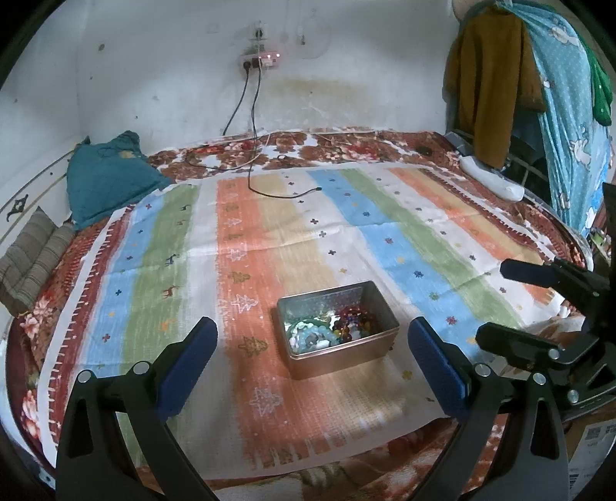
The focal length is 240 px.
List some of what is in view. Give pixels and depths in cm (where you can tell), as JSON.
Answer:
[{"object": "striped cushion", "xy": [31, 254]}, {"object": "striped cloth", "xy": [270, 239], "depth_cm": 50.4}, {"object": "open metal tin", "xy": [379, 349], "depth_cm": 28.4}, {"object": "black cable", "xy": [282, 197]}, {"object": "teal pillow", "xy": [108, 177]}]

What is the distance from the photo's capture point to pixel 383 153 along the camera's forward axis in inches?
39.62

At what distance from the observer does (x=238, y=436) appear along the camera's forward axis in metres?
0.199

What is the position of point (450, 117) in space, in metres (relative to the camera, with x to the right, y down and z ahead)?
(0.883, -0.869, 1.134)

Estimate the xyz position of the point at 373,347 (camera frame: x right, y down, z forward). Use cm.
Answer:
(7.8, 11.8, 27.5)

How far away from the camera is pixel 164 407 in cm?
5.5

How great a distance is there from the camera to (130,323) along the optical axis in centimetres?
30.4

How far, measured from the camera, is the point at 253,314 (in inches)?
13.70

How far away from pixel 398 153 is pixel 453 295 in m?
0.864

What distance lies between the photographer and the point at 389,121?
1129mm

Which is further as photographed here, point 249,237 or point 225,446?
point 249,237

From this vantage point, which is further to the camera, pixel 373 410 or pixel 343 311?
pixel 343 311

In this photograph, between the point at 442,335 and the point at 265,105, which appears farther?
the point at 265,105

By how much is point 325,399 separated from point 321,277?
0.222 m

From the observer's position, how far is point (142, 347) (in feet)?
0.905

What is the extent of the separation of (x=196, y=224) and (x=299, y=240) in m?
0.267

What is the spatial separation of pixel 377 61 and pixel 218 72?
30.92 inches

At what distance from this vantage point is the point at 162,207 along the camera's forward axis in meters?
0.597
